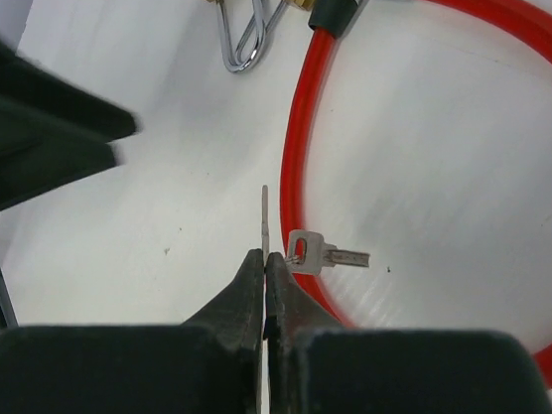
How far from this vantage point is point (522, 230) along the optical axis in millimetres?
166

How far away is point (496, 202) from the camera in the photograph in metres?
0.174

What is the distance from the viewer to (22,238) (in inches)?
20.70

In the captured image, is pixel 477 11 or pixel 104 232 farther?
pixel 104 232

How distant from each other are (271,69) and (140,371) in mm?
261

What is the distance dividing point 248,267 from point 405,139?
123 mm

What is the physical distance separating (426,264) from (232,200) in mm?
140

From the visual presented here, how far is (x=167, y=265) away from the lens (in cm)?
31.4

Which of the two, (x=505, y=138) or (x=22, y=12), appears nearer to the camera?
(x=505, y=138)

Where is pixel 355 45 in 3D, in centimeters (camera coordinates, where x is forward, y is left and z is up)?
(23.0, -4.7, 9.5)

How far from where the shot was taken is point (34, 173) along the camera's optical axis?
0.182 meters

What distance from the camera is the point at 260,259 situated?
133 mm

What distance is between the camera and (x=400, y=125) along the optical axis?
20.6 cm

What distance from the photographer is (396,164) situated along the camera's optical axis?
0.672 feet

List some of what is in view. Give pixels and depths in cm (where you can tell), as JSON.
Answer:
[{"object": "red cable", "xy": [295, 158]}, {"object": "key", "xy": [264, 212], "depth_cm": 25.6}]

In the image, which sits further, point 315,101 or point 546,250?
point 315,101

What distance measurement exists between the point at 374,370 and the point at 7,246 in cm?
66.7

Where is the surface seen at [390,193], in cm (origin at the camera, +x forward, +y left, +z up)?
(20.5, -6.0, 0.7)
